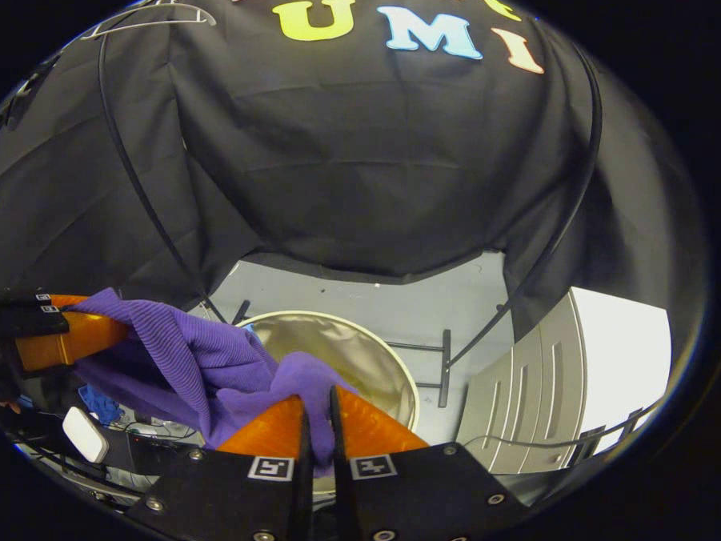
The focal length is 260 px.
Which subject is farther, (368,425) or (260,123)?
(260,123)

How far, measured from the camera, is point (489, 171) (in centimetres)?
79.3

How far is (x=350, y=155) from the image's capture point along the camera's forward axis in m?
0.788

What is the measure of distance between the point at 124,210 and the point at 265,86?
0.684m

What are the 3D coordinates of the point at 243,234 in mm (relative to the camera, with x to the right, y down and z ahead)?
(-501, -183, 1017)

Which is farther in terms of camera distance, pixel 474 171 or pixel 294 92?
pixel 474 171

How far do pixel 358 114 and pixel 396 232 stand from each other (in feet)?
1.725

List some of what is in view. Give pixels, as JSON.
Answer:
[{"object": "laundry hamper", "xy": [395, 366]}]

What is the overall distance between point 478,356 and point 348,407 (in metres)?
0.888

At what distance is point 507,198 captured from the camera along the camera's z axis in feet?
2.855

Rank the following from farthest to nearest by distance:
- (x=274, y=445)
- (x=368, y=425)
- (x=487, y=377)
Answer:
(x=487, y=377) → (x=368, y=425) → (x=274, y=445)

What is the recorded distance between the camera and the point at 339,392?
0.136 meters

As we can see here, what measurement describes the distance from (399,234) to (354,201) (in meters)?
0.239

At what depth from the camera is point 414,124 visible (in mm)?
700

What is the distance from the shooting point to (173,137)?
25.89 inches

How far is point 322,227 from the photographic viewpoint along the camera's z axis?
3.256 feet

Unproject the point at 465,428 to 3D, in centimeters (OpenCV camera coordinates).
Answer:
(32.7, 50.4, 55.8)

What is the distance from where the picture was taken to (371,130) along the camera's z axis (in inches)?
28.58
